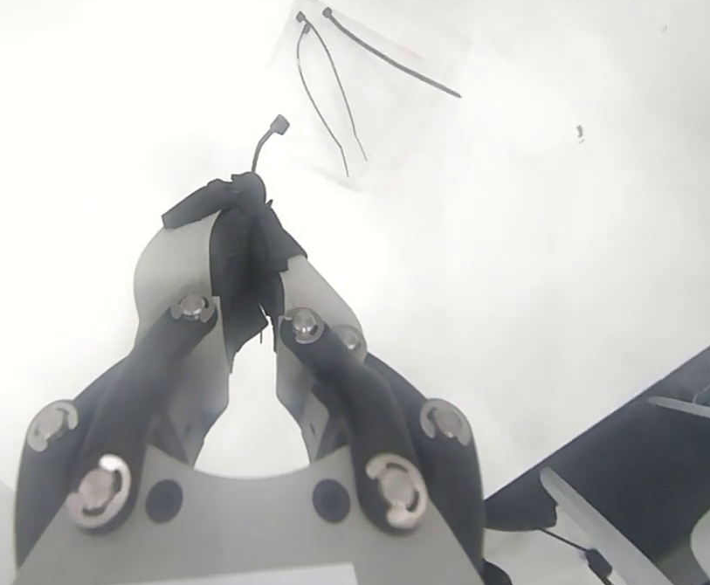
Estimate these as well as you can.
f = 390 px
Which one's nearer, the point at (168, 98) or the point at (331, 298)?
the point at (331, 298)
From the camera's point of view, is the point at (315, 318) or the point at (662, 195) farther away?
the point at (662, 195)
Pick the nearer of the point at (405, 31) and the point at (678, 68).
the point at (405, 31)
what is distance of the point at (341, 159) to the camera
25.0 cm
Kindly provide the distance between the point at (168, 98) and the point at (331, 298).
18.8 cm
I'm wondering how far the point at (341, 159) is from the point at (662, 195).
22.8 cm
